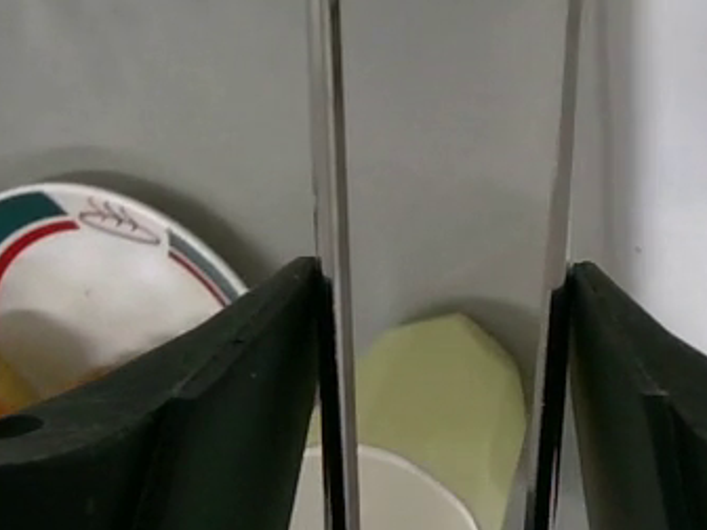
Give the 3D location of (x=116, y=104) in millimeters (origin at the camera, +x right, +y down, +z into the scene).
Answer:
(-104, -72, 378)

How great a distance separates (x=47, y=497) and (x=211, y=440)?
0.110 feet

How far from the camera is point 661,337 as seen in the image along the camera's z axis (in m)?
0.101

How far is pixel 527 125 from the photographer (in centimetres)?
31.0

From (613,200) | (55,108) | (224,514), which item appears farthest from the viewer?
(55,108)

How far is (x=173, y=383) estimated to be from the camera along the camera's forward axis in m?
0.095

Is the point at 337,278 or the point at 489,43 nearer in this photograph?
the point at 489,43

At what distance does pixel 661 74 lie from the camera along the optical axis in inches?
11.61

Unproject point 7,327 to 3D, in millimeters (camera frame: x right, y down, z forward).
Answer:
(-173, 30, 451)

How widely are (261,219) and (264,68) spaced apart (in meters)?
0.069

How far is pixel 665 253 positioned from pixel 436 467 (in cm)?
13.3

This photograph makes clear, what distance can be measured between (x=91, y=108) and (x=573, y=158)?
217 millimetres

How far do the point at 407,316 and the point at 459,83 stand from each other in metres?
0.110

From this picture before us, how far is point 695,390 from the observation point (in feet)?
0.278

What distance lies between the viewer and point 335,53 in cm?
32.8

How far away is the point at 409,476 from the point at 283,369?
0.481 ft

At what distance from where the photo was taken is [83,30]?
364 millimetres

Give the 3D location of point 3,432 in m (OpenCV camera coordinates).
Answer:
(-0.032, 0.015, 0.082)

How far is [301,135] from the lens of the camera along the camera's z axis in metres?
0.352

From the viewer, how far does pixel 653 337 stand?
10.1 cm

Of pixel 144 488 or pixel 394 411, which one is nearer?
pixel 144 488

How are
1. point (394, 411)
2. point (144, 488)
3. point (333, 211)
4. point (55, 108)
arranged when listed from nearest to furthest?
point (144, 488)
point (394, 411)
point (333, 211)
point (55, 108)

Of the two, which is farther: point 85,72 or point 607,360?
point 85,72
